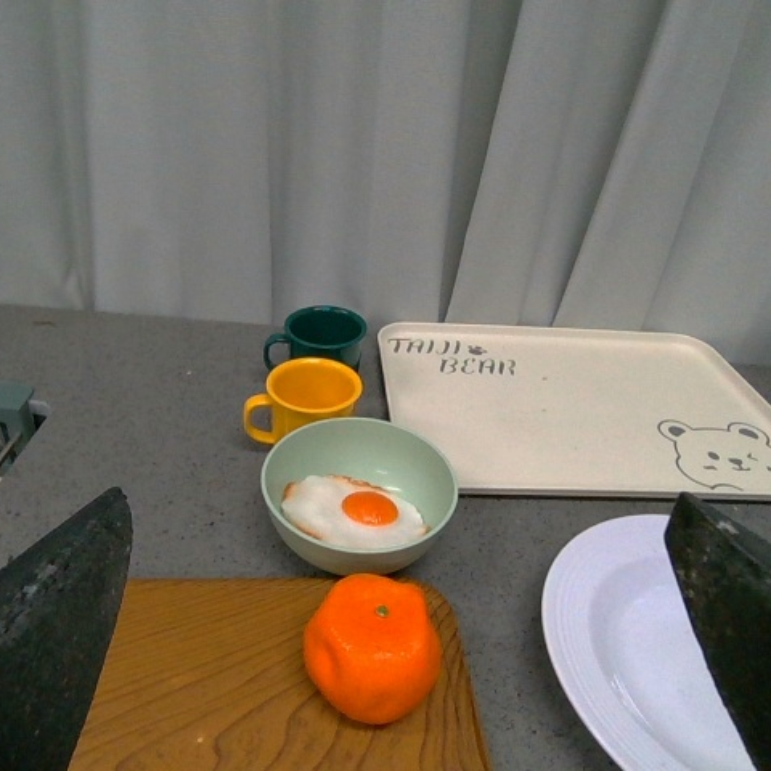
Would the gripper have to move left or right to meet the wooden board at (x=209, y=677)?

I'd say left.

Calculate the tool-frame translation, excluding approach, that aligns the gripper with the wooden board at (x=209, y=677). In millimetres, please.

Move the gripper 80 mm to the left and 249 mm down.

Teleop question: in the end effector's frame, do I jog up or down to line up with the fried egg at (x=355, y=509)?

In the gripper's frame, pointing straight at the fried egg at (x=355, y=509) requires the gripper to move down.

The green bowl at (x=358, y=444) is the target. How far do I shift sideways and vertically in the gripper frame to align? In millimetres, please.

To line the gripper up with the green bowl at (x=358, y=444) in its own frame, it should move 9 mm to the right and 213 mm down.

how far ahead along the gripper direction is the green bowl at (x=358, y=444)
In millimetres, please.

330 mm forward.

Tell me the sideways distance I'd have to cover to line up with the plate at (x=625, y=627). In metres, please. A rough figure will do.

Approximately 0.18 m to the right.

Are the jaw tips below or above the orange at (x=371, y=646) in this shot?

The jaw tips appear above the orange at (x=371, y=646) in the shot.

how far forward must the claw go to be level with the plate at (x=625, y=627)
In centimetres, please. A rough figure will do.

20 cm ahead.

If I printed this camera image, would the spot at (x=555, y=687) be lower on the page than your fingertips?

Yes.

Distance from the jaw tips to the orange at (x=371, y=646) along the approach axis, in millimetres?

134 mm ahead.

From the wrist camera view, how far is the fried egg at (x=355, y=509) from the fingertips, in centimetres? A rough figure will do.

About 36 cm straight-line.

